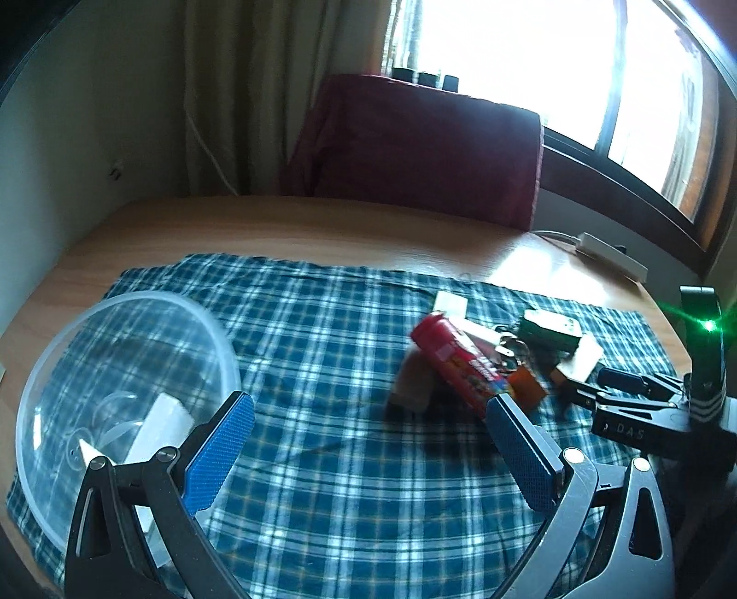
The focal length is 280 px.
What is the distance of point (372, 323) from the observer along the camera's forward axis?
24.3 cm

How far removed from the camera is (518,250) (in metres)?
0.397

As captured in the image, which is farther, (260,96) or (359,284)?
(260,96)

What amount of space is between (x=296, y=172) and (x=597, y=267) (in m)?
0.636

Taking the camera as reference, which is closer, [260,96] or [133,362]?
[133,362]

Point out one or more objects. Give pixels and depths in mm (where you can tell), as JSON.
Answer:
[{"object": "clear plastic bowl", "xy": [46, 392]}, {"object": "red tube", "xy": [461, 364], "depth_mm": 172}]

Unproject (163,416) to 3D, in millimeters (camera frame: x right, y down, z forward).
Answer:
(-122, 62, 128)

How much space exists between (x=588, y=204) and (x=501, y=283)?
0.610 metres

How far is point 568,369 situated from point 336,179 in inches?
19.80

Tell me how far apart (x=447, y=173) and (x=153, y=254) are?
491 millimetres

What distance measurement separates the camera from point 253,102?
1.586 feet

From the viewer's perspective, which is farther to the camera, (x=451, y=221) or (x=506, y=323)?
(x=451, y=221)

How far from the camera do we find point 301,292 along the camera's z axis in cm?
26.3

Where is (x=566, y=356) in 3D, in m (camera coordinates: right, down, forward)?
(0.177, 0.039, 0.207)

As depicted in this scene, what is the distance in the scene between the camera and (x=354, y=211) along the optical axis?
1.391 feet

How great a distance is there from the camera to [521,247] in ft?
1.337

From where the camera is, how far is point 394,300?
267 millimetres

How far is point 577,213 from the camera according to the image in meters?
0.609
